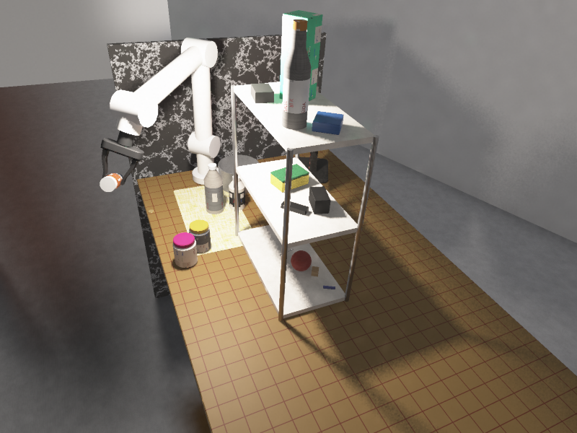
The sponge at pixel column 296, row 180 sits 4.2 feet from the camera.
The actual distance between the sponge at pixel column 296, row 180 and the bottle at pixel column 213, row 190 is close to 1.4 feet.
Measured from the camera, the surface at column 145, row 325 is 7.4 feet away.
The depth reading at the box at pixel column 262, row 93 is 3.6 feet.
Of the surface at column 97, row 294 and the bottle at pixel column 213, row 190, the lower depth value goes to the bottle at pixel column 213, row 190.
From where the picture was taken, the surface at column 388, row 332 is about 4.0 feet away.
